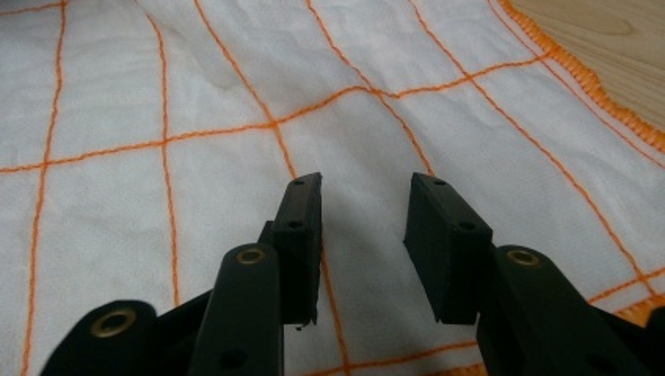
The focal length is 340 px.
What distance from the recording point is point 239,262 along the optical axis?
2.58 inches

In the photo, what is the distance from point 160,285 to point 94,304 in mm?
21

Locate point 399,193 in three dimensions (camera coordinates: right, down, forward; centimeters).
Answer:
(2.0, 0.2, 10.0)

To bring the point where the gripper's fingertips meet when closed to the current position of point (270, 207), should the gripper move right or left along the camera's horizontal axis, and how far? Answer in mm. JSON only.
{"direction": "left", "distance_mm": 27}

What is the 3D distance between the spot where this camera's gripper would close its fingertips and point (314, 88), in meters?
0.055

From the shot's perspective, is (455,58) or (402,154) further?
(455,58)

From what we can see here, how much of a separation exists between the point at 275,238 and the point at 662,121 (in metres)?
0.149

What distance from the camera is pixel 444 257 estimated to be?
7.2 cm

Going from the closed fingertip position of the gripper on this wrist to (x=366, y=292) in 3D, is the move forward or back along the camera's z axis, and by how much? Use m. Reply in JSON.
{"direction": "back", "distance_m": 0.020}

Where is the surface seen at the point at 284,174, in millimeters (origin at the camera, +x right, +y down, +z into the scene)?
(-15, -4, 106)

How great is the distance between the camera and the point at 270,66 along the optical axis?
0.141m

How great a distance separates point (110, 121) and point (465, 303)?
0.471ft

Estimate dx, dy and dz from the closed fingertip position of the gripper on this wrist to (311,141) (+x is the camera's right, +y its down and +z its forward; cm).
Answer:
(-1.6, -2.2, 0.2)

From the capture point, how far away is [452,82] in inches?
5.43

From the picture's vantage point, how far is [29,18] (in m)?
0.167

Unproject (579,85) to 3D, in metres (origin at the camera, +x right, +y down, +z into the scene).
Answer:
(0.099, -0.041, 0.135)

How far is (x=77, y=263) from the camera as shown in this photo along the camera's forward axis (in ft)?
0.368

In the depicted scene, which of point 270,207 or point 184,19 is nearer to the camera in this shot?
point 270,207

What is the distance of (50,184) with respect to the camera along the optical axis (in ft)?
0.414

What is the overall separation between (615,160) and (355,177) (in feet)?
0.313

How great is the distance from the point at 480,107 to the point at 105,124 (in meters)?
0.149

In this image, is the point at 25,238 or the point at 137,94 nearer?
the point at 25,238

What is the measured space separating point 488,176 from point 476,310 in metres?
0.062

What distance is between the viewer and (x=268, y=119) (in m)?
0.132

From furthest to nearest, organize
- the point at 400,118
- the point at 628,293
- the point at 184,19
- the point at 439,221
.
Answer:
the point at 184,19
the point at 400,118
the point at 628,293
the point at 439,221

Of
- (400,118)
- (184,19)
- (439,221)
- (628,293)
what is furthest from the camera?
(184,19)

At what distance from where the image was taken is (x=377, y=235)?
0.322ft
